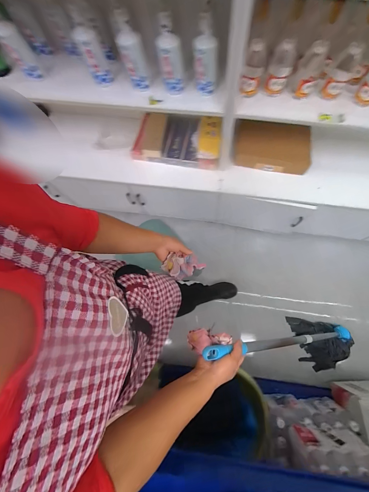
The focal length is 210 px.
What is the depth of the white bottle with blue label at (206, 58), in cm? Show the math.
Endpoints: (206, 10), (205, 96)
True size ≈ 29.4 cm
Size in the image = √((206 - 205)² + (96 - 10)²) = 86 px
Distance from the camera = focal length × true size / size in the image = 210 × 29.4 / 86 = 71.8 cm
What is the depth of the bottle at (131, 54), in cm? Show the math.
Endpoints: (117, 8), (145, 91)
True size ≈ 31.3 cm
Size in the image = √((145 - 117)² + (91 - 8)²) = 88 px
Distance from the camera = focal length × true size / size in the image = 210 × 31.3 / 88 = 74.7 cm
